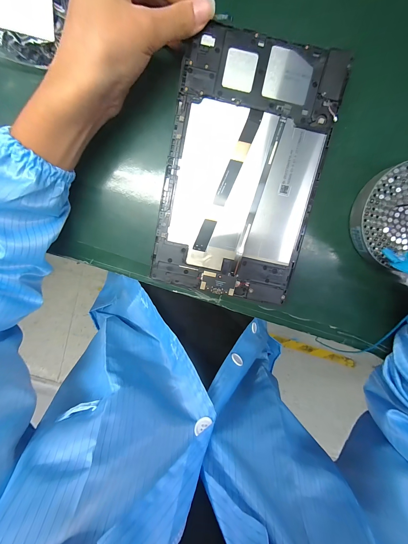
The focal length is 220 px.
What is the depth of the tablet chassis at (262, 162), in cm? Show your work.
Opposite edges: (271, 36), (212, 294)
Real size: about 26.0 cm
Apparent size = sqrt((271 - 212)^2 + (294 - 36)^2) = 265 px
Distance from the camera = focal length * real size / apparent size = 220 * 26.0 / 265 = 21.6 cm
